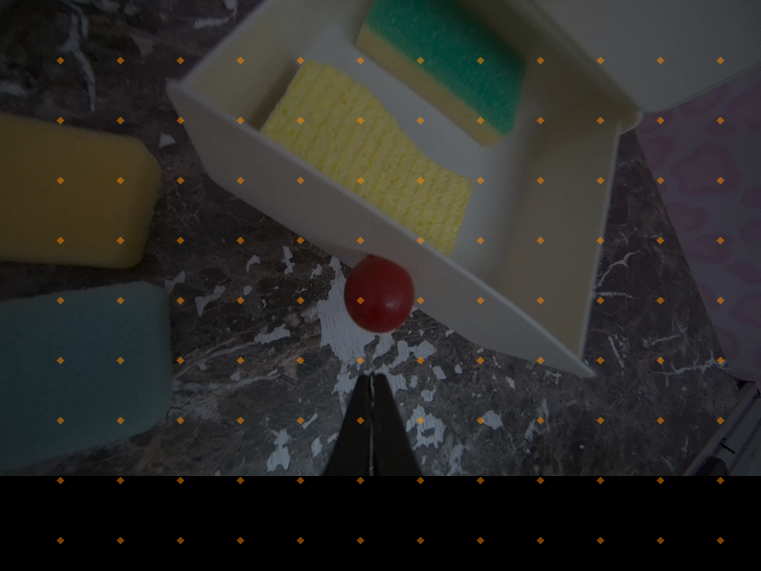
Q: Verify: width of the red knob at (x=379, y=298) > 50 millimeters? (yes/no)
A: no
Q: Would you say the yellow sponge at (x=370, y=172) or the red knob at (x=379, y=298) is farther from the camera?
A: the yellow sponge
